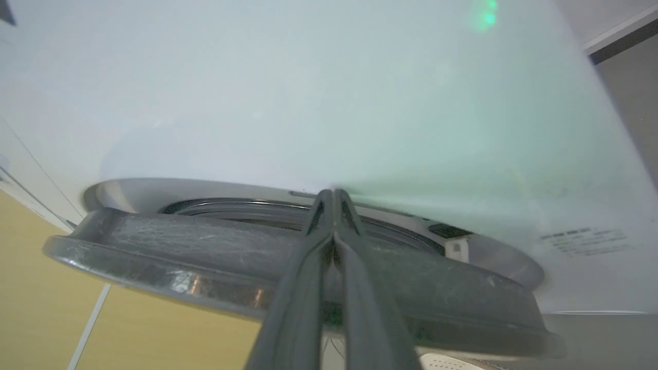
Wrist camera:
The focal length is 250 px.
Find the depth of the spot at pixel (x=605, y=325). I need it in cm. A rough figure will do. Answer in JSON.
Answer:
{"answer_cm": 39}
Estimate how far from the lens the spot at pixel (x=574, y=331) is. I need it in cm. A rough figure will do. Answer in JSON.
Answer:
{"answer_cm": 42}
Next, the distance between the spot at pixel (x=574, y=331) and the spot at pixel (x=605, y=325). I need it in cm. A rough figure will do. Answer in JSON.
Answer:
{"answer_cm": 5}
